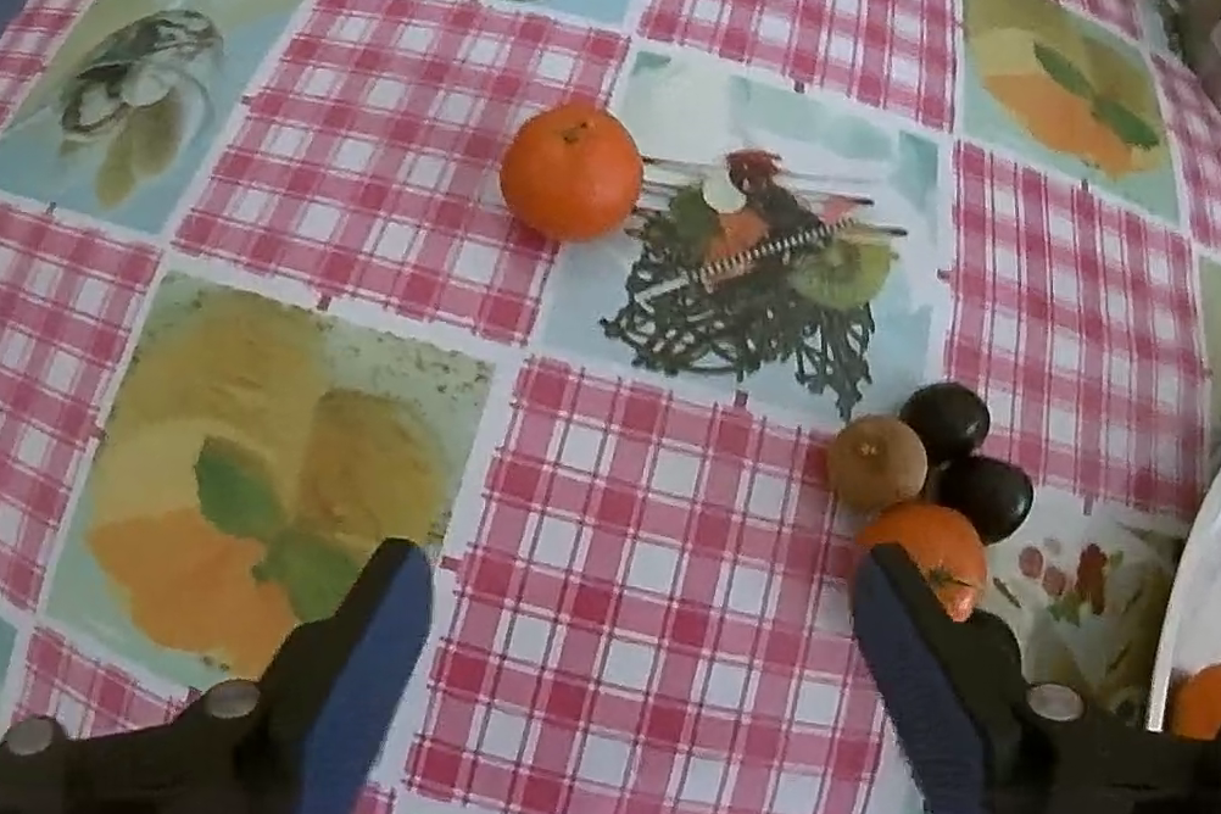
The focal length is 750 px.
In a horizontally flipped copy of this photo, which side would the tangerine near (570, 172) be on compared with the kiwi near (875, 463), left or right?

right

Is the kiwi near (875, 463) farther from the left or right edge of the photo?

left

